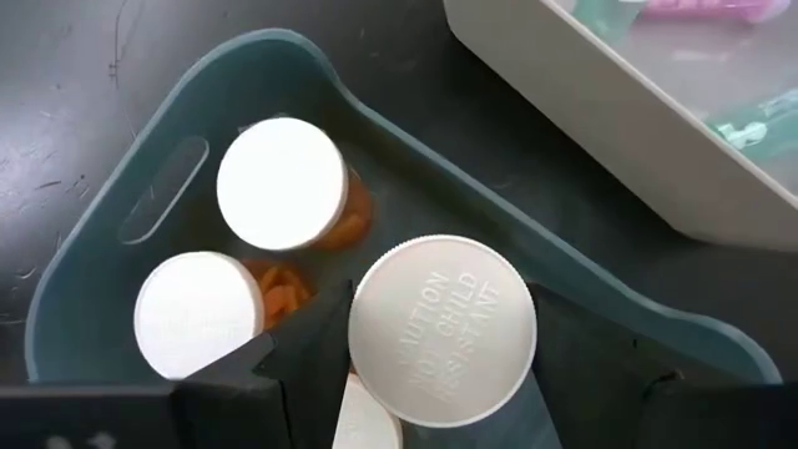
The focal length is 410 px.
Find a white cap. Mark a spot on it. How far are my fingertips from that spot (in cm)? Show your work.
Where the fingertips would meet: at (439, 299), depth ≈ 11.0 cm
White cap: at (197, 317), depth ≈ 13.5 cm
Forward = object depth − fingertip depth = 13.5 − 11.0 = 2.5 cm
Right of the fingertips ≈ -7.9 cm
Down from the fingertips ≈ 1.1 cm
Distance = √(forward² + right² + down²) = √(2.5² + (-7.9)² + 1.1²) = 8.4 cm
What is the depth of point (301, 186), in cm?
13.5
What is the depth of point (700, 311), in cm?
17.8
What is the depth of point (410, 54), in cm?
20.3
